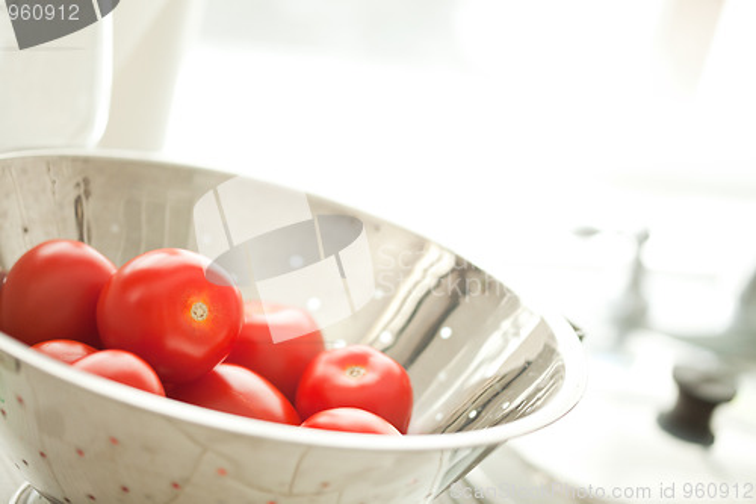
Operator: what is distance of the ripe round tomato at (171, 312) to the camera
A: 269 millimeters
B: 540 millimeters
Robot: B
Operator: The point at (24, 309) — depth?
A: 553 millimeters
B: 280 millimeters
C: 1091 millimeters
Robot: A
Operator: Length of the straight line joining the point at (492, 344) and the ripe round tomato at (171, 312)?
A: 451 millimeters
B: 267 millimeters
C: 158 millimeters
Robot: C
